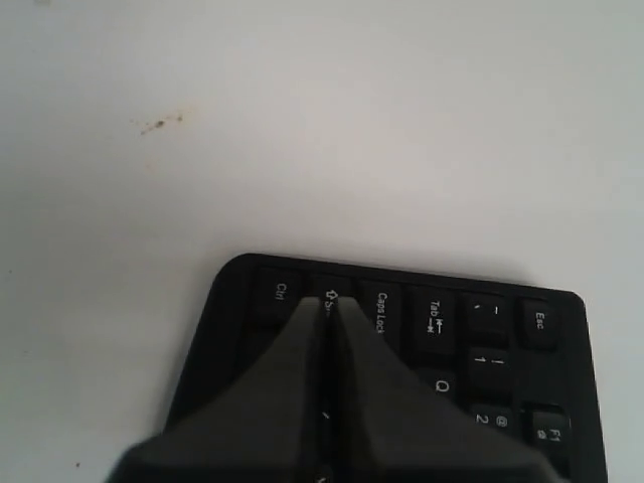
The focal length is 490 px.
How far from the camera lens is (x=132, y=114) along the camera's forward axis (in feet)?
0.781

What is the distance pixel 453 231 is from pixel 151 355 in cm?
13.5

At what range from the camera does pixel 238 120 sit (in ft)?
0.792

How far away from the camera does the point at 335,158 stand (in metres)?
0.235

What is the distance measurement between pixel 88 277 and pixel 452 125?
7.12 inches

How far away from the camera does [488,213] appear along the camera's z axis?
0.227 metres

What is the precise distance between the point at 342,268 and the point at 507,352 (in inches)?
2.59

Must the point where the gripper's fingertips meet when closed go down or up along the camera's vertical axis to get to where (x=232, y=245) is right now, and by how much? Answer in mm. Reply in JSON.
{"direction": "up", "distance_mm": 24}

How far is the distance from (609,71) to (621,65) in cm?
1.0

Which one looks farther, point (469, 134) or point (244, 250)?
point (469, 134)

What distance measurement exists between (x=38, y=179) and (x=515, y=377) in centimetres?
20.8

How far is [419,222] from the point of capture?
222 mm

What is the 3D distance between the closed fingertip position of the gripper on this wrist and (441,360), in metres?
0.068

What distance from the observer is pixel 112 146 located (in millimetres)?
229

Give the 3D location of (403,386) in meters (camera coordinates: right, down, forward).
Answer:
(0.012, 0.025, 0.076)

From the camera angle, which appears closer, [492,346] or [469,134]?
[492,346]

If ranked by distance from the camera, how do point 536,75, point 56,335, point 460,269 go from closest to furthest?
point 56,335, point 460,269, point 536,75

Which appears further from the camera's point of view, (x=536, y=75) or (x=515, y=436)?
(x=536, y=75)

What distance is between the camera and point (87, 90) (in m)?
0.243

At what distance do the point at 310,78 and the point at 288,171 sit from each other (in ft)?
0.192

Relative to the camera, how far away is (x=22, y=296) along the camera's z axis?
19.3cm

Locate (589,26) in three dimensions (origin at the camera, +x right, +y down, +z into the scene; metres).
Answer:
(0.156, -0.114, 0.292)

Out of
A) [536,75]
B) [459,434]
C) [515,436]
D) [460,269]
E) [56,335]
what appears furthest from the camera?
[536,75]

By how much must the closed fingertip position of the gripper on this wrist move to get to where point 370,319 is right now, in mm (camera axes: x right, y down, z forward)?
(16, 2, 58)

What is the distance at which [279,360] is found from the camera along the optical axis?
8.6 centimetres

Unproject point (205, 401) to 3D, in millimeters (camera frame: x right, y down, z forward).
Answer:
(-38, 60, 166)

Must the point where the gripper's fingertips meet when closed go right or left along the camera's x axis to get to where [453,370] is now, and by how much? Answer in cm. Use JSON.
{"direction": "right", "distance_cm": 4.4}
